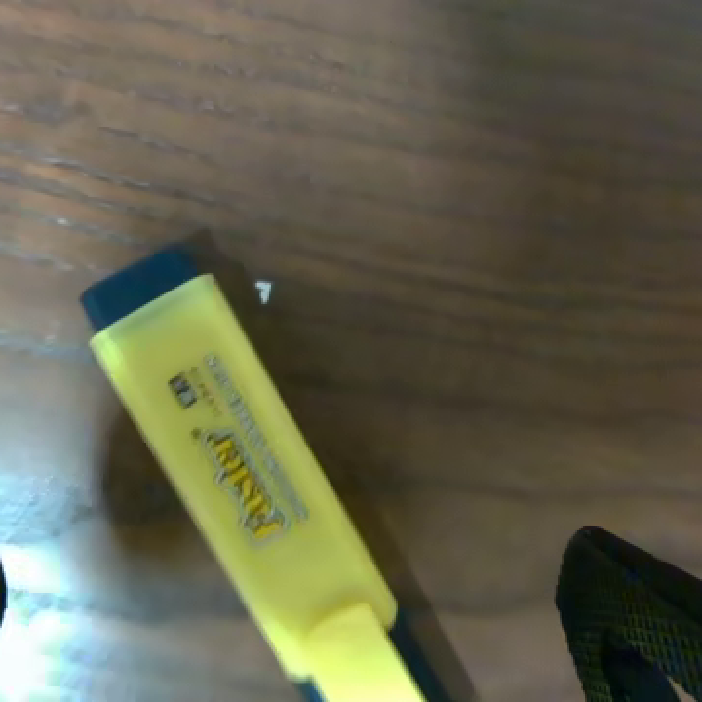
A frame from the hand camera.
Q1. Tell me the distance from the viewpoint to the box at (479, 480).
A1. I can't find the box in this picture.

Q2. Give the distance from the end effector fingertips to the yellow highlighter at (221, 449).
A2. 2.8 centimetres

